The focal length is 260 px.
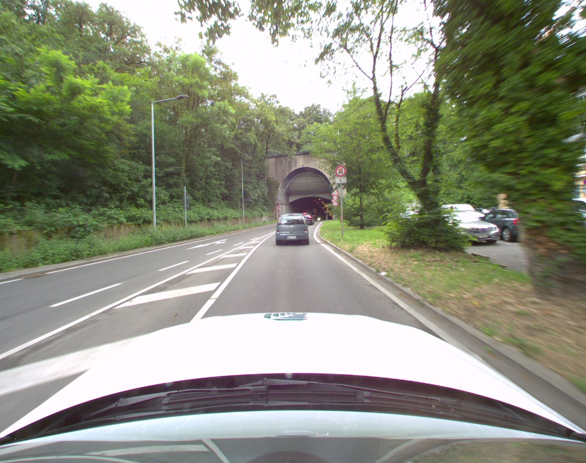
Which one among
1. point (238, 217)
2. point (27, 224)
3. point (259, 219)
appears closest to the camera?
point (27, 224)

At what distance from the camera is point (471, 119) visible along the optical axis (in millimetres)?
3582

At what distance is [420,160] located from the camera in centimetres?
785

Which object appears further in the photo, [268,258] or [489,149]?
[268,258]

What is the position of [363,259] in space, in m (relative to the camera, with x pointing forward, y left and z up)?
(8.07, -2.09, -0.81)

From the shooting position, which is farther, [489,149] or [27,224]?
[27,224]

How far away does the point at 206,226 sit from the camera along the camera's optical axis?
22540 mm

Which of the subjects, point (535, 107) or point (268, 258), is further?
point (268, 258)

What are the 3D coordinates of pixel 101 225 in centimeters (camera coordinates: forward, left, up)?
(1191, 888, 27)

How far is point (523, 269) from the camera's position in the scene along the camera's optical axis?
3730mm

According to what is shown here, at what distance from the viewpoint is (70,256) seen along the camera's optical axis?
30.3ft

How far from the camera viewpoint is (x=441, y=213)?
7.58 metres

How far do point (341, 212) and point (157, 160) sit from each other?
46.6 feet

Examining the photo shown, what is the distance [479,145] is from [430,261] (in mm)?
3975

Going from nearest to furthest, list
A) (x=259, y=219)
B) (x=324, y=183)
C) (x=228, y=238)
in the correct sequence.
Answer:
(x=228, y=238) → (x=259, y=219) → (x=324, y=183)

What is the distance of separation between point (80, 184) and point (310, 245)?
12.5 metres

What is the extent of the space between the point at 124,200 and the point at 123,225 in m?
2.79

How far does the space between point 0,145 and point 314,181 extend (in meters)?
48.5

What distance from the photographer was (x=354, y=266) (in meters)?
7.77

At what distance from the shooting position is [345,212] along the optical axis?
19.7 m

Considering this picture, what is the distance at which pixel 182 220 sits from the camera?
18.8 metres

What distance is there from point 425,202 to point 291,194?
5255 cm

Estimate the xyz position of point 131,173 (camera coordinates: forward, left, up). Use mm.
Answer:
(15796, 10023, 3534)
